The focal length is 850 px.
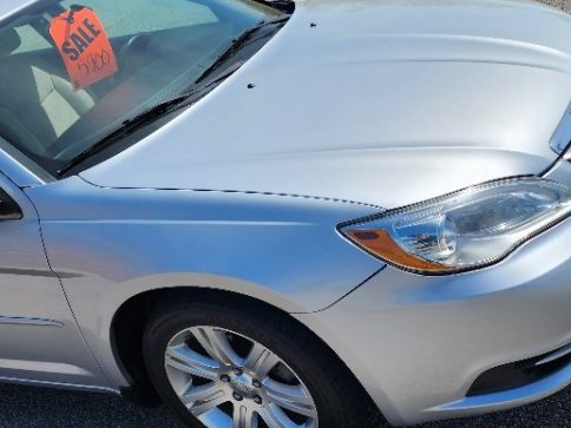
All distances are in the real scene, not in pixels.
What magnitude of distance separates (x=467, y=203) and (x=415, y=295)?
312mm

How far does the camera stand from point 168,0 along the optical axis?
4.02m

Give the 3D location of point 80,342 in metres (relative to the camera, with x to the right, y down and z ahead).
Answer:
(-0.74, 0.47, 3.05)

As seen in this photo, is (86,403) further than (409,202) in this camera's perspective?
Yes

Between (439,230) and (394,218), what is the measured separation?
131 millimetres

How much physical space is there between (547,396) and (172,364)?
1.25m

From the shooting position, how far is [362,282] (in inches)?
96.7

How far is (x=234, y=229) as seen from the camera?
2.56 m

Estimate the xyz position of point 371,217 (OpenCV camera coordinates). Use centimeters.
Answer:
(25, 1, 247)

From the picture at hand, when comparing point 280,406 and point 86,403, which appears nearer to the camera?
point 280,406

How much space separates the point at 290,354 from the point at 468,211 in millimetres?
693

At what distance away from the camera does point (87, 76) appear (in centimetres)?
336

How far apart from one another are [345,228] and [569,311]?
0.70 m

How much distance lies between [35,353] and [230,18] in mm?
1770

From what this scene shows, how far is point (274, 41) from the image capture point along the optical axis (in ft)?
11.9

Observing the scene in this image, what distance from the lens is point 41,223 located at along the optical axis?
289 cm

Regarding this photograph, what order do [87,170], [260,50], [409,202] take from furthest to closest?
[260,50], [87,170], [409,202]

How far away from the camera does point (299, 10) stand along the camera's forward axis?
4117 mm

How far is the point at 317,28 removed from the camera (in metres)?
3.73

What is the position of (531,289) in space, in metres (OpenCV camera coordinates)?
(0.70, 0.21, 2.44)

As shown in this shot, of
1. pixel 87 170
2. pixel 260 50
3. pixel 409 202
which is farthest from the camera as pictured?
pixel 260 50

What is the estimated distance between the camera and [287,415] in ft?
9.45

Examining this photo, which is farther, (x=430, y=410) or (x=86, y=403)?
(x=86, y=403)
